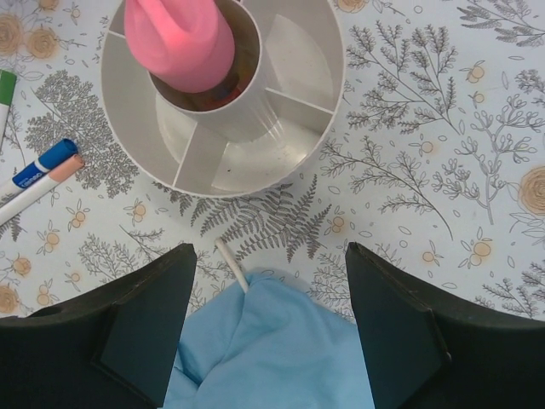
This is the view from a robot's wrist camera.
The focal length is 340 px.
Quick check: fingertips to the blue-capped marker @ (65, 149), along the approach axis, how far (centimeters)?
Roughly 14.9 cm.
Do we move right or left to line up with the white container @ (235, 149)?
Left!
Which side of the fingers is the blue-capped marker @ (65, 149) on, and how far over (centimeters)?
Roughly 18.5 cm left for the blue-capped marker @ (65, 149).
